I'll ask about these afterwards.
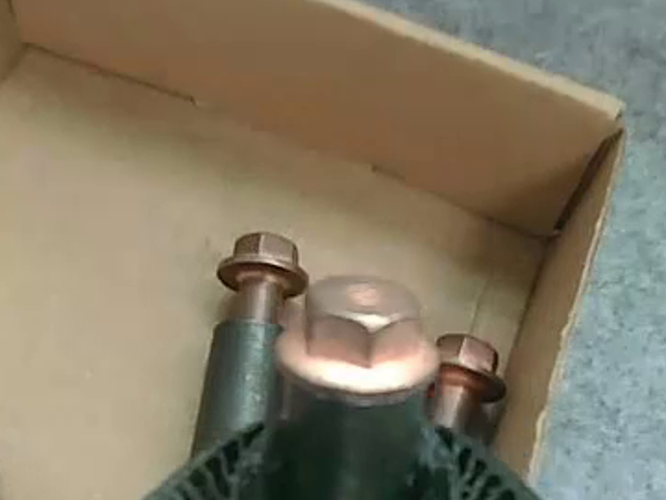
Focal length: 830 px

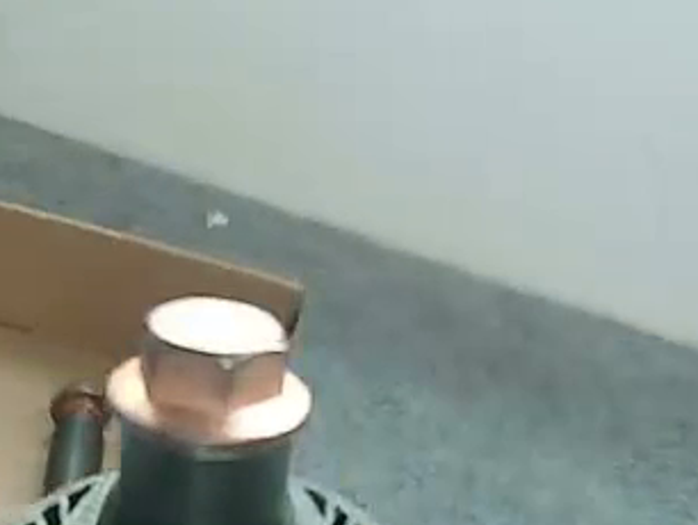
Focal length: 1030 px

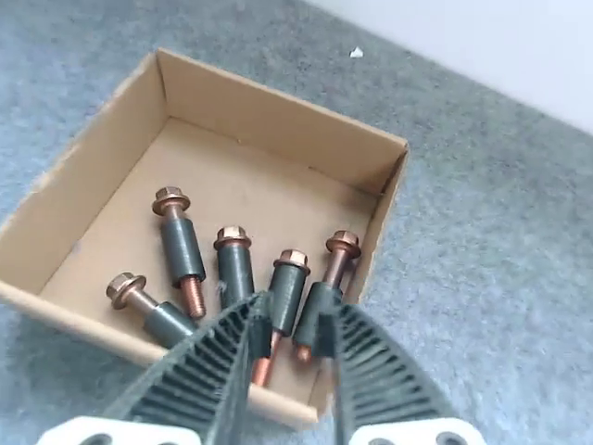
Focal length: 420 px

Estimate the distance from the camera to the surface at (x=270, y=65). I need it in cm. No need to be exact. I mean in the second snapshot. 48 cm.
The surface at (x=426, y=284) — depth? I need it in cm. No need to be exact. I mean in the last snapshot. 25 cm.
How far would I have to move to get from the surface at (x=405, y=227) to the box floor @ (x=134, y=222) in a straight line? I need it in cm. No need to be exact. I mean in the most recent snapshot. 16 cm.
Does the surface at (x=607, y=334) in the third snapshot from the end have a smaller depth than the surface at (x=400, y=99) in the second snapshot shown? Yep.
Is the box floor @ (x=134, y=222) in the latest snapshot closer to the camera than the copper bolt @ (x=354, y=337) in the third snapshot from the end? Nope.
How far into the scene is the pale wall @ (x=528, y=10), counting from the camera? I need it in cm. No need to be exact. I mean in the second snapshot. 44 cm.
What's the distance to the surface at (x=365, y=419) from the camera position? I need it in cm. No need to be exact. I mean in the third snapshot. 8 cm.
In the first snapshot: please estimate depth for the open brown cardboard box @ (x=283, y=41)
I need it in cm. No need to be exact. 19 cm.
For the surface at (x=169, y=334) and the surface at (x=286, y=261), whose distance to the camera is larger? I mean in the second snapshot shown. The surface at (x=286, y=261).
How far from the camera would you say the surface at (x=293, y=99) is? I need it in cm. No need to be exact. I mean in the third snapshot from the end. 21 cm.
